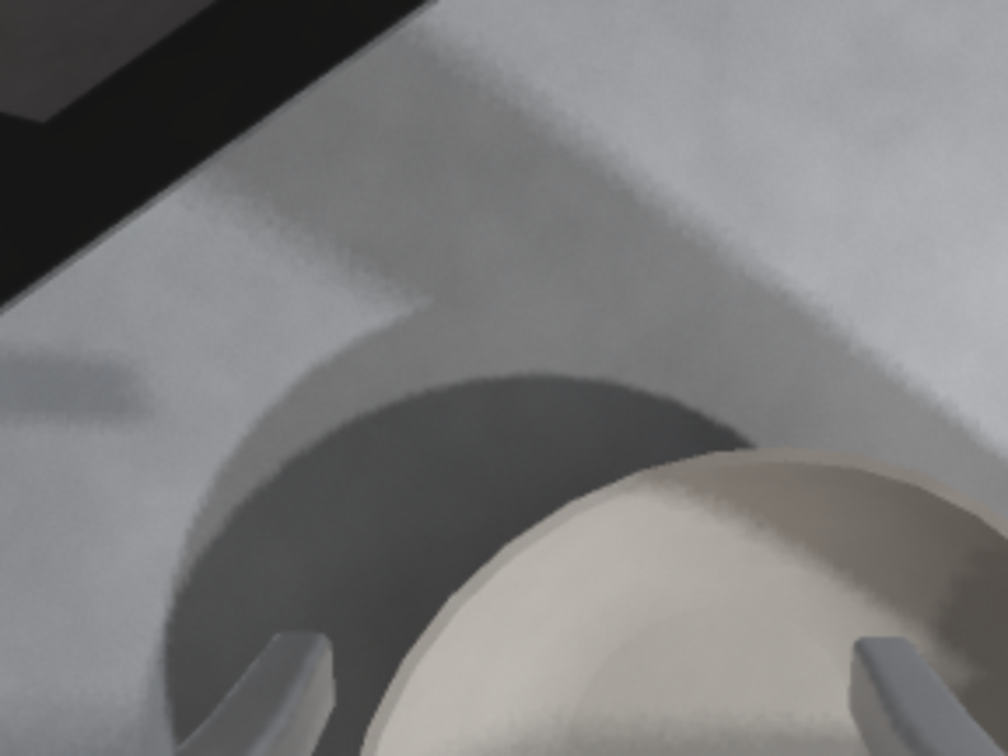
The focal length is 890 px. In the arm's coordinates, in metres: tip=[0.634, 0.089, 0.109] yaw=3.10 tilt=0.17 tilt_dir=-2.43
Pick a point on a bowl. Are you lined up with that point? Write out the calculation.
Bowl: at (715, 736)
Where the gripper would land: (552, 528)
Error right in the picture ≈ 0.046 m
Error up in the picture ≈ -0.070 m
Picture right, in the arm's axes = (cos(yaw), sin(yaw)) = (cos(3.10), sin(3.10)) = (-0.999, 0.042)
Picture up, in the arm's axes = (-sin(yaw), cos(yaw)) = (-0.042, -0.999)
Move = error right × picture right + error up × picture up = 0.046 × (-0.999, 0.042) + (-0.070) × (-0.042, -0.999) = (-0.043, 0.072) m
New position = tip + move = (0.634, 0.089) + (-0.043, 0.072) = (0.591, 0.161) m
Distance to move = √((-0.043)² + 0.072²) = 0.084 m
Lined up (within 0.02 m)? 0.084 ≥ 0.02, so no
